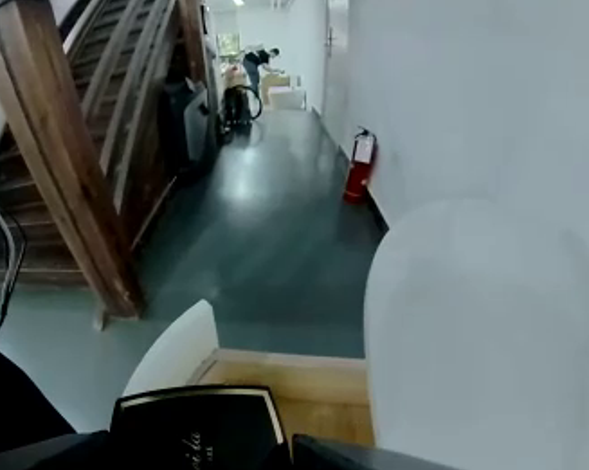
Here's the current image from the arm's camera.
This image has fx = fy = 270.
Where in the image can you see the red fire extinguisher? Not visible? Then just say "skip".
column 357, row 164
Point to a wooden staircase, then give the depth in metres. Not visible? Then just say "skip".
column 58, row 107, 0.5 m
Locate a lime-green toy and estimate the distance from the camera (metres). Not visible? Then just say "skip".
skip
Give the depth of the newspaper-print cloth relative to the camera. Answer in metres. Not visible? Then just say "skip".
skip
